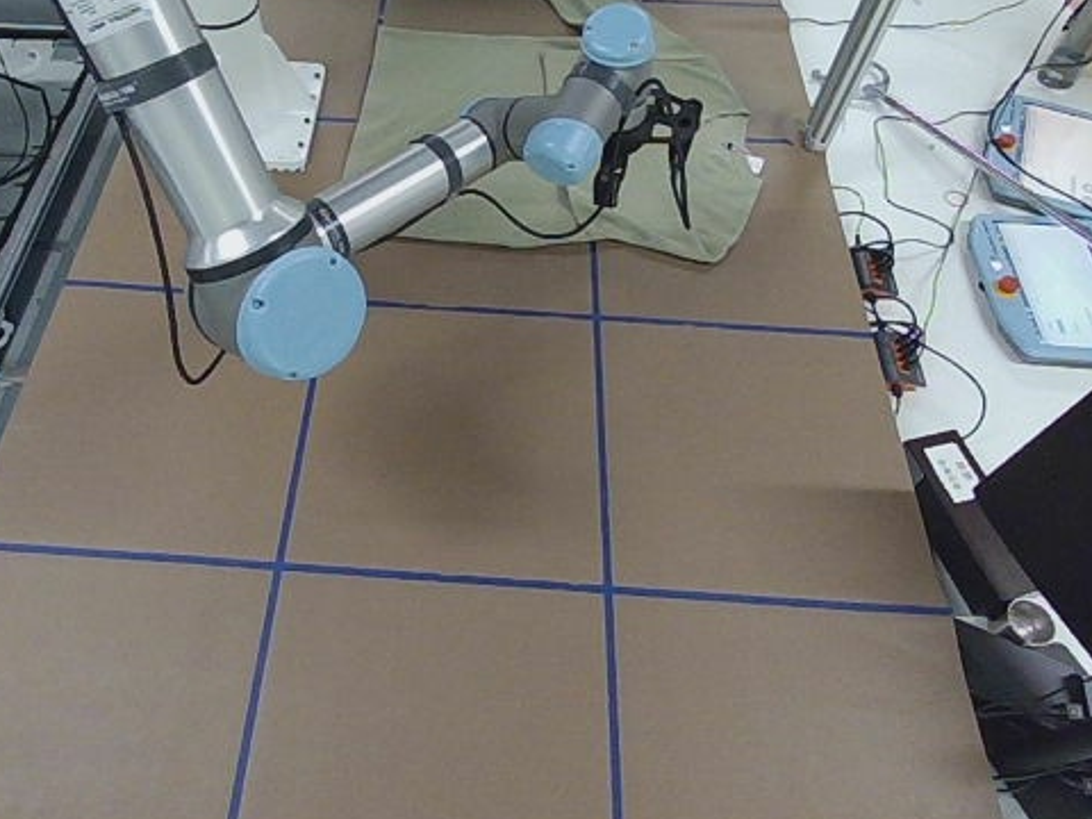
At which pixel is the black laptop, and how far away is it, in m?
(1068, 533), 0.897 m
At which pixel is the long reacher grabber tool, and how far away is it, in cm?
(877, 89), 167.4 cm
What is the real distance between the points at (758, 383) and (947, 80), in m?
0.98
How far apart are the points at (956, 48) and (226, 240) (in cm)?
174.9
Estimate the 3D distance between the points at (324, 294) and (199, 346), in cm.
55.8
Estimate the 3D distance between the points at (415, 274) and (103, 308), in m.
0.46
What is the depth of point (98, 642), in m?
0.97
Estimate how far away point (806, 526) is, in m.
1.05
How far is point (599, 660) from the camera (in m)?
0.96
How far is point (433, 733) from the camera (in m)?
0.91
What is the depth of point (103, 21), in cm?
60.5
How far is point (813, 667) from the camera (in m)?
0.95
